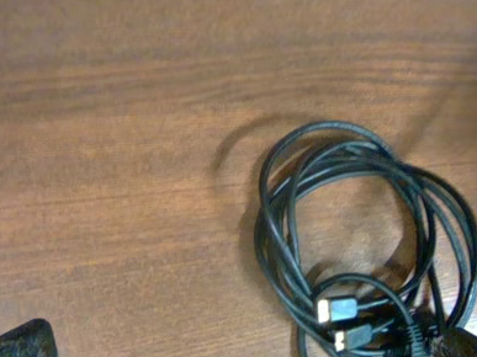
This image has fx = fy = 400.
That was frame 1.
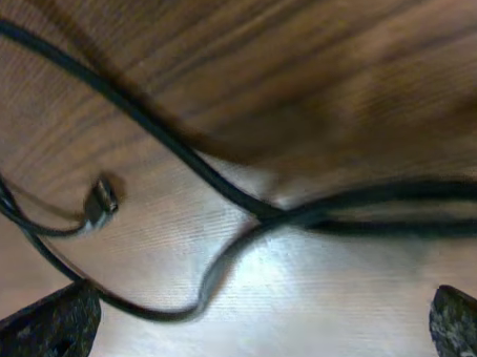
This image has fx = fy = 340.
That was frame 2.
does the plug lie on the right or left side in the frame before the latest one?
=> Right.
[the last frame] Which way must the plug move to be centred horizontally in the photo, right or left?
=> Right.
